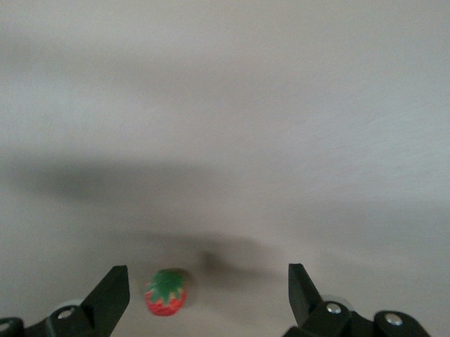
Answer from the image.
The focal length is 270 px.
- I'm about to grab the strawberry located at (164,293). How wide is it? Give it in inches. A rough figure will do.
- 1 inch wide.
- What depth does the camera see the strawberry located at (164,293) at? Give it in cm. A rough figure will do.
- Roughly 19 centimetres.
